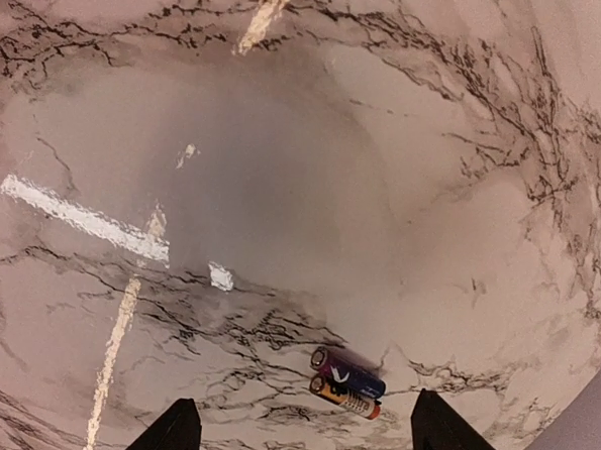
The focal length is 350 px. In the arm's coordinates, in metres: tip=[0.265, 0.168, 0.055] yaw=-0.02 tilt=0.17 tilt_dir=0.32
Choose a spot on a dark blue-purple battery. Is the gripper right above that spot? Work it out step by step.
Dark blue-purple battery: pixel (328, 363)
Where the gripper would land: (285, 324)
Offset right in the image ≈ 0.016 m
Offset up in the image ≈ -0.017 m
Image right, in the arm's axes = (cos(yaw), sin(yaw)) = (cos(-0.02), sin(-0.02)) = (1.000, -0.020)
Image up, in the arm's axes = (-sin(yaw), cos(yaw)) = (0.020, 1.000)
Move = offset right × image right + offset up × image up = 0.016 × (1.000, -0.020) + (-0.017) × (0.020, 1.000) = (0.016, -0.017) m
Target = tip + move = (0.265, 0.168) + (0.016, -0.017) = (0.281, 0.151) m
Distance to move = √(0.016² + (-0.017)²) = 0.023 m
Lined up (within 0.02 m)? 0.023 ≥ 0.02, so no
